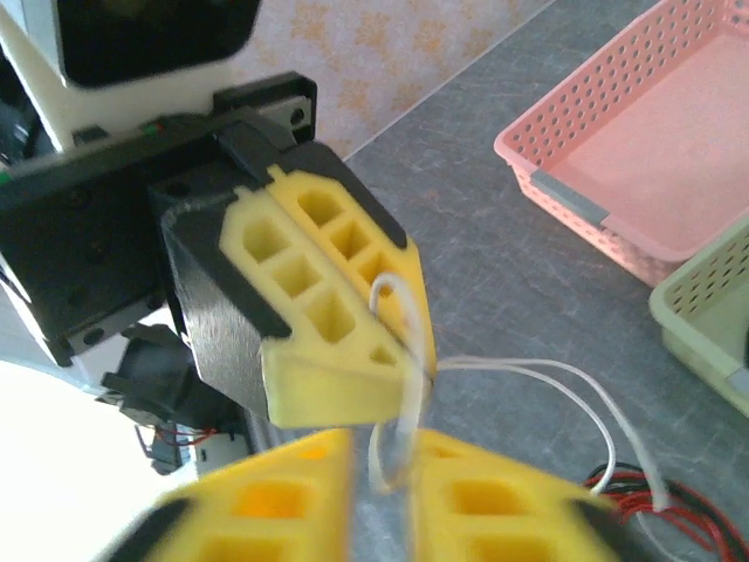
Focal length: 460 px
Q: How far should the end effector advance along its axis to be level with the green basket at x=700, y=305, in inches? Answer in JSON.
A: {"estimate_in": 8.9}
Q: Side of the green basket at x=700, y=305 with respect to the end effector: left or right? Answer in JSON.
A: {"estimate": "right"}
